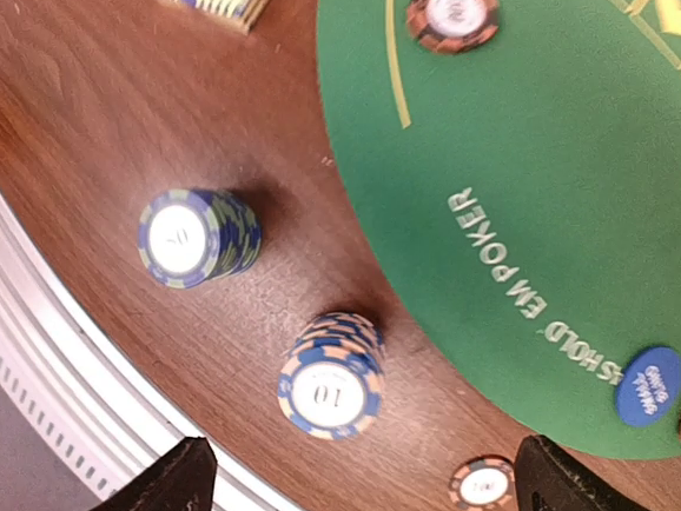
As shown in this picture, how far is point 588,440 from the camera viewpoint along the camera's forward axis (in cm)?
17.9

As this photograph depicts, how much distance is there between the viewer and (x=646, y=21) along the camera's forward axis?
0.490 ft

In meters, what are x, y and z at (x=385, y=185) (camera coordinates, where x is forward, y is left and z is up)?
(0.179, -0.020, 0.032)

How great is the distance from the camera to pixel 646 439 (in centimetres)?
17.4

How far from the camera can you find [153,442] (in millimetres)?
213

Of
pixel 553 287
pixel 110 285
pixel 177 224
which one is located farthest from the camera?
pixel 110 285

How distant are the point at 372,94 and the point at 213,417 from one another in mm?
189

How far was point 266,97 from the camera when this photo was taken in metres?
0.183

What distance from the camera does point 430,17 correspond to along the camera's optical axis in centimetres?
15.7

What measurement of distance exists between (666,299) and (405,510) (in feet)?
0.624

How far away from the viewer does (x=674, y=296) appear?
16.5 centimetres

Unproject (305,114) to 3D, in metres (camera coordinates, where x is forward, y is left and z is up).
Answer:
(0.182, 0.017, 0.067)

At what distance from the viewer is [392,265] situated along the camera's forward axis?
18.3cm

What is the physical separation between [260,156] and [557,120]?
5.71 inches

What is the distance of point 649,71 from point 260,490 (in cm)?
32.6

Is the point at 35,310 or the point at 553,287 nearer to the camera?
the point at 553,287

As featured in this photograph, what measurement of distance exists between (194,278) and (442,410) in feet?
0.443

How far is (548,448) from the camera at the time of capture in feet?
0.264

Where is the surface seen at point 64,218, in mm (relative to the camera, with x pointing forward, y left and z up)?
(206, 171, 22)

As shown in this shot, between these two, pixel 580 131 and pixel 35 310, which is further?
pixel 35 310

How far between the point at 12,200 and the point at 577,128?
13.66 inches

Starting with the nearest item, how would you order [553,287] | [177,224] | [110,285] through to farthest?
[177,224]
[553,287]
[110,285]
